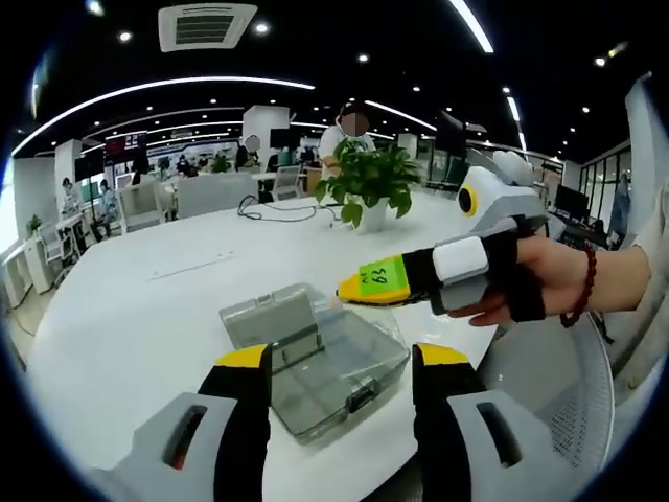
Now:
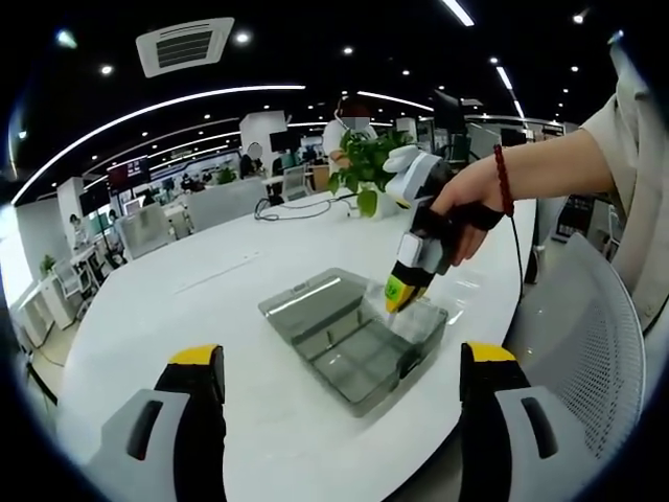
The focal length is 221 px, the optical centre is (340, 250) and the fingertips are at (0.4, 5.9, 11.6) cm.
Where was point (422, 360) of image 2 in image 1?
[376, 397]
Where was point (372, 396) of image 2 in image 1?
[318, 427]
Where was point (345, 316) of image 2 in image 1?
[303, 338]
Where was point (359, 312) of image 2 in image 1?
[318, 335]
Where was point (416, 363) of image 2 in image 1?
[369, 399]
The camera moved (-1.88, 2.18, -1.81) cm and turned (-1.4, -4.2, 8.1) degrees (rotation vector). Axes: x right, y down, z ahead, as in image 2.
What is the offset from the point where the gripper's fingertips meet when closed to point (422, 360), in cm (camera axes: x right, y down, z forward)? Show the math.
Same point in image 1: (376, 397)
Lens distortion: too large to triangulate
Depth by eye ≈ 23.0 cm
Right of the camera ≈ 10.0 cm
Down from the camera ≈ 13.4 cm
Offset = (right, down, depth) - fingertips = (10.0, 13.4, 23.0) - (0.4, 5.9, 11.6) = (9.6, 7.5, 11.4) cm
Would closing now pinch that exact spot? no
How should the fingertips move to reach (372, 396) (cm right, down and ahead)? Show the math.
Same point in image 1: (318, 427)
Lens distortion: too large to triangulate
Depth by eye ≈ 17.0 cm
Right of the camera ≈ 3.0 cm
Down from the camera ≈ 13.6 cm
Offset = (right, down, depth) - fingertips = (3.0, 13.6, 17.0) - (0.4, 5.9, 11.6) = (2.6, 7.7, 5.4) cm
Would closing now pinch that exact spot? no
